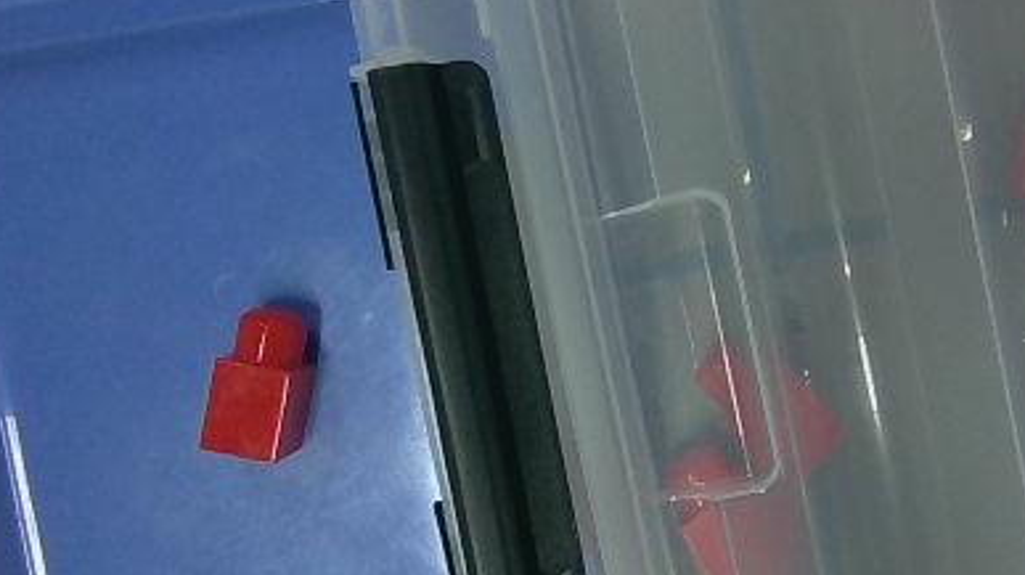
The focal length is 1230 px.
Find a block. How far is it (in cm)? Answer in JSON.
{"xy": [260, 393], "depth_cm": 48.2}
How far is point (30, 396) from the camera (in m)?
0.51
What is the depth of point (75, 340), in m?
0.51
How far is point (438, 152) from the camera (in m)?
0.30
